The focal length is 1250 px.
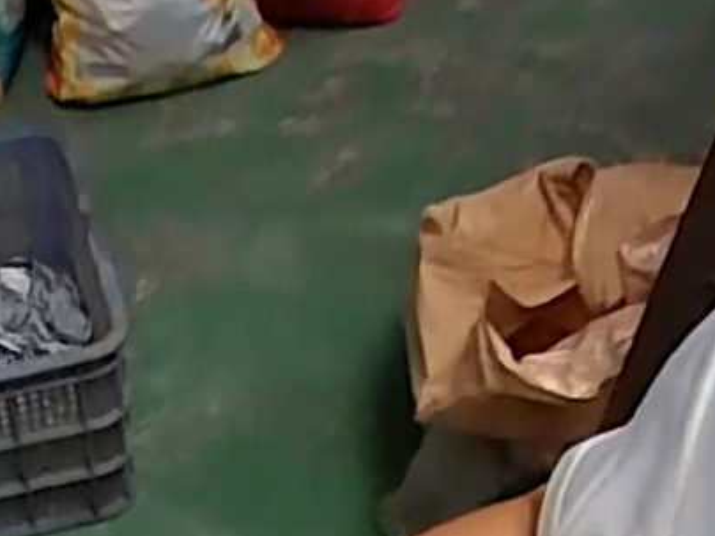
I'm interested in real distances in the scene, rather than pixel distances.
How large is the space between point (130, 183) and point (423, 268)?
0.59m

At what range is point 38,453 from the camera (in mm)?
1240

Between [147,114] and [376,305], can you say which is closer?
[376,305]

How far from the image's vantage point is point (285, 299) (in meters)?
1.59

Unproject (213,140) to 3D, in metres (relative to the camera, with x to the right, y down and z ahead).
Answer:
(-0.203, -0.179, 1.762)

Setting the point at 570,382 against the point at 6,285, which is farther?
the point at 6,285

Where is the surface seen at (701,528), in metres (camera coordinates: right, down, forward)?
(0.069, 0.053, 0.263)

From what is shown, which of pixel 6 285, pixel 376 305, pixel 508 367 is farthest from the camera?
pixel 376 305

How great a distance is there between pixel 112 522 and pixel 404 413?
0.40 meters

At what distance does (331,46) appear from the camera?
1.97 m

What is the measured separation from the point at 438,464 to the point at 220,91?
0.74m

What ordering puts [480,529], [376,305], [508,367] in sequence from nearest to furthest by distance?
[480,529] → [508,367] → [376,305]

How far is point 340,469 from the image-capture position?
4.839 ft

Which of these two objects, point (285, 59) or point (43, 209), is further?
point (285, 59)

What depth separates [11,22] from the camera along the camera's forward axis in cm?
187.4

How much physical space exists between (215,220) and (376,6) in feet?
1.94

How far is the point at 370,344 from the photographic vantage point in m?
1.58

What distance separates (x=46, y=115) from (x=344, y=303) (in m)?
0.53

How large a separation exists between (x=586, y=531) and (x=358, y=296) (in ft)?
4.29

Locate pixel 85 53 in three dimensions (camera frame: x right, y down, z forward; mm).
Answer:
(-389, -307, 1782)

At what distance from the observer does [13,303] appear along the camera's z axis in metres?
1.40

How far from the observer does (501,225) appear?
112.6 cm

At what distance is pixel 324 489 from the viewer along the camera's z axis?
4.767 ft
